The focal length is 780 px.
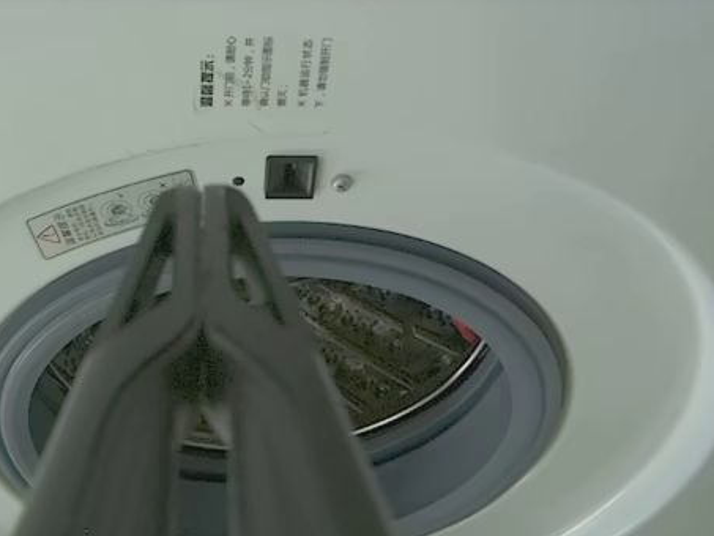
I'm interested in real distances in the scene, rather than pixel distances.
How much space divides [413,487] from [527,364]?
0.18m

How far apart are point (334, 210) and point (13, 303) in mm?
164

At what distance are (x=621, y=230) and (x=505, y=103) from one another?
0.11 metres

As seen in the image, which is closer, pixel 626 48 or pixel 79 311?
pixel 626 48

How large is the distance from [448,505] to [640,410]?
0.471 feet

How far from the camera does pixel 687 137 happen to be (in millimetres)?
324

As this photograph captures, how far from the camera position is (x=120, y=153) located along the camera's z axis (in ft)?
0.93

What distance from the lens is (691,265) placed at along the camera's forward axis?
1.258ft

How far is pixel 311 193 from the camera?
1.113 ft

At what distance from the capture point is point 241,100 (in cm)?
27.6

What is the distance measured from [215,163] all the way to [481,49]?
11.5cm

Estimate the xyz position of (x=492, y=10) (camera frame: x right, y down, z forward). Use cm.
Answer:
(4.5, -8.7, 26.7)

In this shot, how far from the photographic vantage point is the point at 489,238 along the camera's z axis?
379 millimetres

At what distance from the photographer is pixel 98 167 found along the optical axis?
287 mm

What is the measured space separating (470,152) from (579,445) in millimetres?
276

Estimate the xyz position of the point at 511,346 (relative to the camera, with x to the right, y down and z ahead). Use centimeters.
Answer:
(7.7, 3.9, 43.4)

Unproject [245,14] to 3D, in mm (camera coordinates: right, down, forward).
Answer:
(-37, -85, 252)

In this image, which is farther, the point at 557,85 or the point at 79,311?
the point at 79,311

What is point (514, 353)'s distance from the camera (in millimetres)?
439

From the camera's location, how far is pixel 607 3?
0.27 meters

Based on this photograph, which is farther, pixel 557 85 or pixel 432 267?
pixel 432 267
